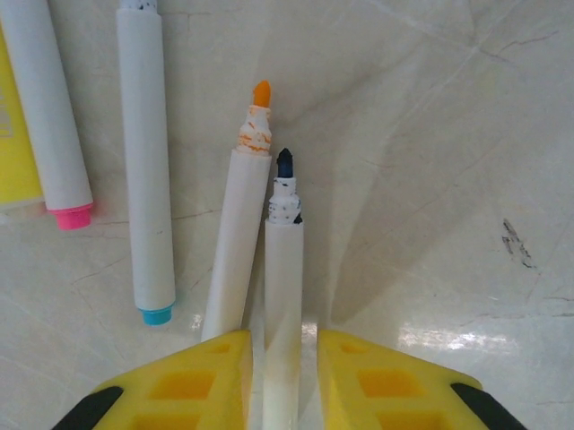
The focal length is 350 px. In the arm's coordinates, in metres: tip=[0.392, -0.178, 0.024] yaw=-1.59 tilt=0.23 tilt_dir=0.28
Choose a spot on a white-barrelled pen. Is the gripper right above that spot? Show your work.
White-barrelled pen: pixel (283, 226)
Where the gripper would land: (284, 349)
Gap right in the picture ≈ 0.000 m
Gap up in the picture ≈ 0.035 m
Picture right, in the arm's axes = (cos(yaw), sin(yaw)) = (cos(-1.59), sin(-1.59)) = (-0.019, -1.000)
Picture up, in the arm's axes = (-sin(yaw), cos(yaw)) = (1.000, -0.019)
Move = gap right × picture right + gap up × picture up = 0.000 × (-0.019, -1.000) + 0.035 × (1.000, -0.019) = (0.035, -0.001) m
Target = tip + move = (0.392, -0.178) + (0.035, -0.001) = (0.427, -0.179) m
Length of the move = √(0.035² + (-0.001)²) = 0.035 m
Lined up (within 0.02 m)? 0.035 ≥ 0.02, so no
